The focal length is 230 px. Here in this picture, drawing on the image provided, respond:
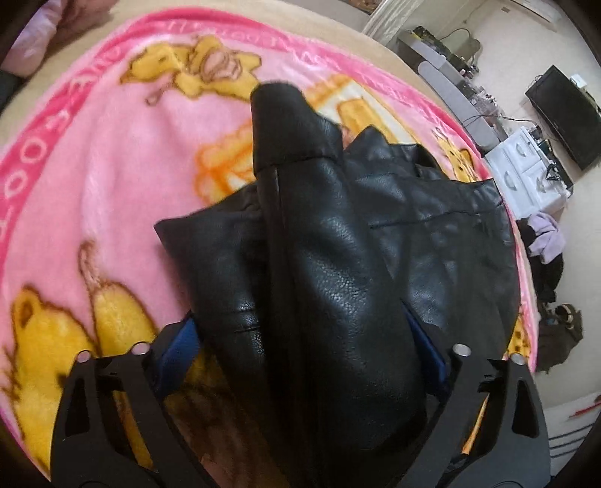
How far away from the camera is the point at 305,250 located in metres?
0.079

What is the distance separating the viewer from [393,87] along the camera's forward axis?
47.1cm

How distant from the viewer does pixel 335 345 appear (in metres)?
0.069

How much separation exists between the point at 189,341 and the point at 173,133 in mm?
164

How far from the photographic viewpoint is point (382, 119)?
0.336 meters

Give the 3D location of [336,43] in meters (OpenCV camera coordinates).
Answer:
(0.121, -0.640, 0.549)

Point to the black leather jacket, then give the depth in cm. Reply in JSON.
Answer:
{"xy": [338, 282], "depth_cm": 7.6}

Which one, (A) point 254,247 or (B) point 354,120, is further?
(B) point 354,120

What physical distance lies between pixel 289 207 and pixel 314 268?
2.4 centimetres

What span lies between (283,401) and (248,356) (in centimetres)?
2.4

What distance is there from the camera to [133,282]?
10.4cm

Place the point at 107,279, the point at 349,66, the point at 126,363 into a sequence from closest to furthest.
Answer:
the point at 126,363, the point at 107,279, the point at 349,66

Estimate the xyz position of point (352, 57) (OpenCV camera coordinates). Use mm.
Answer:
(137, -476, 457)

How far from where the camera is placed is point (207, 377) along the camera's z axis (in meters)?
0.100

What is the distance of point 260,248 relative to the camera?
0.328 ft

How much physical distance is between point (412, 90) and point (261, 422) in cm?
79.2

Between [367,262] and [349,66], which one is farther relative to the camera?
[349,66]

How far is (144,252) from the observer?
4.52 inches
